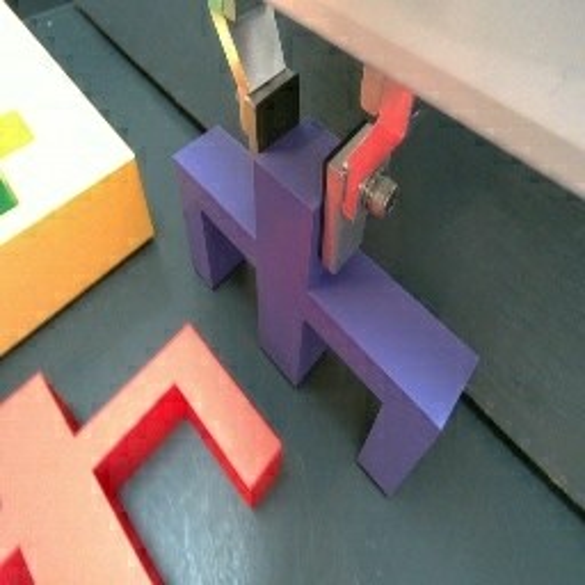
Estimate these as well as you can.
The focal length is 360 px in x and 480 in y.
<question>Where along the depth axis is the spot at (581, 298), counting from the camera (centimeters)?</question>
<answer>17.1 centimeters, roughly.</answer>
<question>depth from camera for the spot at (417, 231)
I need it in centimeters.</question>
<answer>Roughly 20.8 centimeters.</answer>
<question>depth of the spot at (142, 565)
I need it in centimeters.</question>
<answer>Depth: 13.6 centimeters.</answer>
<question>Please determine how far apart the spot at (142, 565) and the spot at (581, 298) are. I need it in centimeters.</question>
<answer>I get 21.6 centimeters.</answer>
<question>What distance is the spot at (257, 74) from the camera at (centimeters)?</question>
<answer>The depth is 13.0 centimeters.</answer>
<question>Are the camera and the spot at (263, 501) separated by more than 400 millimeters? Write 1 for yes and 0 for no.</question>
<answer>0</answer>
